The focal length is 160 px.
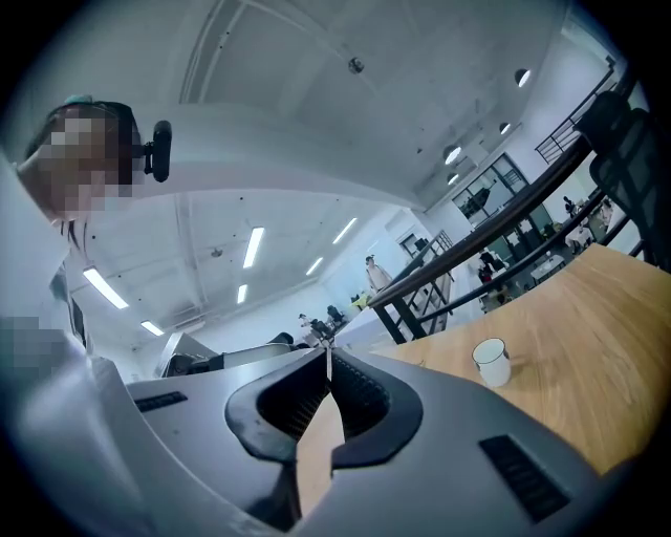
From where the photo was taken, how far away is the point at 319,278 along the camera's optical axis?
650.2 centimetres

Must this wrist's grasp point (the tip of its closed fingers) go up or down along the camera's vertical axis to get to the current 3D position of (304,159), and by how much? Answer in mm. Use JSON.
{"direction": "up", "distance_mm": 1085}

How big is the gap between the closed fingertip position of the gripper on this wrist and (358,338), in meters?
1.823

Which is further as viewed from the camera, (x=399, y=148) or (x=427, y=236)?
(x=427, y=236)

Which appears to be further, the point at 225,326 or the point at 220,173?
the point at 225,326

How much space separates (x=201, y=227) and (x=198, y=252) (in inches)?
27.20

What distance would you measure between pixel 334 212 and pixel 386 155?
2.267 m

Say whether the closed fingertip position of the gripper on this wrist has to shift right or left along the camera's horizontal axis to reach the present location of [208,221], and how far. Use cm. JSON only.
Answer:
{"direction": "left", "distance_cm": 231.2}

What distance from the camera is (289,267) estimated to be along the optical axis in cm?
593.5

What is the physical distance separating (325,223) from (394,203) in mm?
2529

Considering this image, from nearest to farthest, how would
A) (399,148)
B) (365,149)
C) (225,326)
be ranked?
(365,149), (399,148), (225,326)

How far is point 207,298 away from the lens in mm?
4103

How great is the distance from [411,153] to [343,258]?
4.057 meters

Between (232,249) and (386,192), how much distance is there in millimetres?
3593

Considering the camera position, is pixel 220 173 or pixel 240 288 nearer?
pixel 220 173

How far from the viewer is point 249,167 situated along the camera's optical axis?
2.868ft

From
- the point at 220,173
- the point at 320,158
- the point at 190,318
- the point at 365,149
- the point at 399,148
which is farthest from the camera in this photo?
the point at 190,318

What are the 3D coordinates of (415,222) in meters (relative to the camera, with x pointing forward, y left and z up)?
(4.321, -2.416, 1.356)

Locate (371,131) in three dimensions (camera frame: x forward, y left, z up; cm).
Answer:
(243.6, -71.2, 261.3)

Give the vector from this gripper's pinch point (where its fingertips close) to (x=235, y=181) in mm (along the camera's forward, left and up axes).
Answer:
(796, 668, 644)

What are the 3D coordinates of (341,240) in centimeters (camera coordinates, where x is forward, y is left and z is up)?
(581.1, -25.6, 102.9)

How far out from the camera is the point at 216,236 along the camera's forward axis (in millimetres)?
2823

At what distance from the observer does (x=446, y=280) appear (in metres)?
2.233

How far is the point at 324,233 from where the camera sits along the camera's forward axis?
549.7cm

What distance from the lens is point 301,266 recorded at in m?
6.133

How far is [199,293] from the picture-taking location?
3653 millimetres

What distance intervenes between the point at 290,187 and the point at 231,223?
236.1cm
